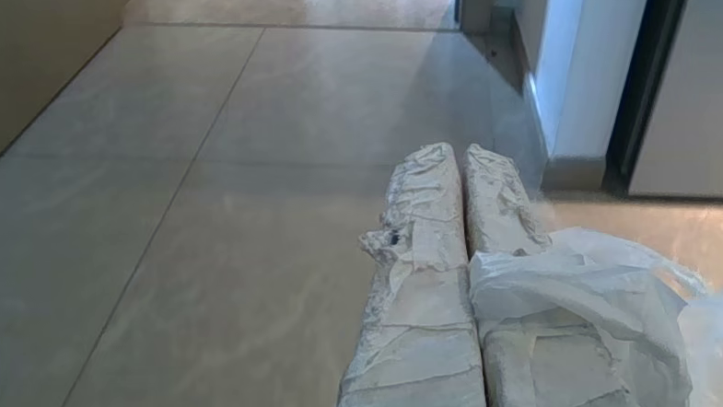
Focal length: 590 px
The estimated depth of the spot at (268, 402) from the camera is 84.0 centimetres.
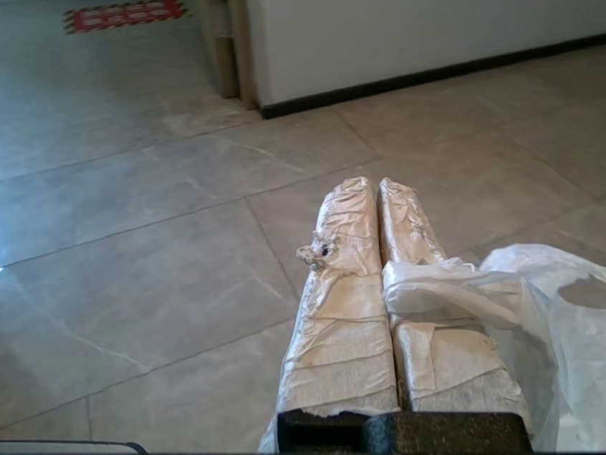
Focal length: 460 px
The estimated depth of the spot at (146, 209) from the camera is 121.6 centimetres.
